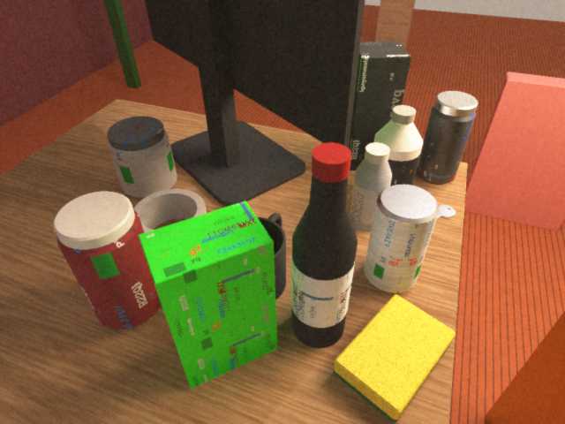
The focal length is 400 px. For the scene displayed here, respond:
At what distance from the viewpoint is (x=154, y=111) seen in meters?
0.86

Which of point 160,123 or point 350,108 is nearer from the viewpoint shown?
point 350,108

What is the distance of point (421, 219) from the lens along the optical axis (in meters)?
0.41

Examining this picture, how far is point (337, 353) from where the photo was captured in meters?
0.43

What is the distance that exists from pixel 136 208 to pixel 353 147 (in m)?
0.35

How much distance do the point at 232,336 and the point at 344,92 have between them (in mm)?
271

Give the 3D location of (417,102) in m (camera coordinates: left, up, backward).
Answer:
(-0.902, 0.737, -2.705)

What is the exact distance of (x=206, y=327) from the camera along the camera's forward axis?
35.7 centimetres

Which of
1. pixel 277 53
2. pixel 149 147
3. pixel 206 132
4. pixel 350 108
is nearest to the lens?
pixel 350 108

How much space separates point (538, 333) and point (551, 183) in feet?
2.05

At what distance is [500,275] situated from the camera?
1.58 meters

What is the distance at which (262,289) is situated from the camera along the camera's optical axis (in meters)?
0.36

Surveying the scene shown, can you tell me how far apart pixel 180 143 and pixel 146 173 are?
155mm

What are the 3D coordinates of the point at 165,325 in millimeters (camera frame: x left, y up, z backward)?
(134, -130, -463)

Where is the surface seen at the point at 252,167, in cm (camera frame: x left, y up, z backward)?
(5.0, 7.5, -68.2)

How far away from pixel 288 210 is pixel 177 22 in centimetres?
36.2

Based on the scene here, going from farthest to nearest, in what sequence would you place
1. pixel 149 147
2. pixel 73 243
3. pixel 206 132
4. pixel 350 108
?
pixel 206 132, pixel 149 147, pixel 350 108, pixel 73 243

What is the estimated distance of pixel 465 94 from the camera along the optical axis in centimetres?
59.5

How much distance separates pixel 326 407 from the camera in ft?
1.29

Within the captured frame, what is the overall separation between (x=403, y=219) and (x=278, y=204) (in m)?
0.25

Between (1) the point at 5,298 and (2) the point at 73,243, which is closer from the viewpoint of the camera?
(2) the point at 73,243

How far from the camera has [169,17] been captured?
0.68 m
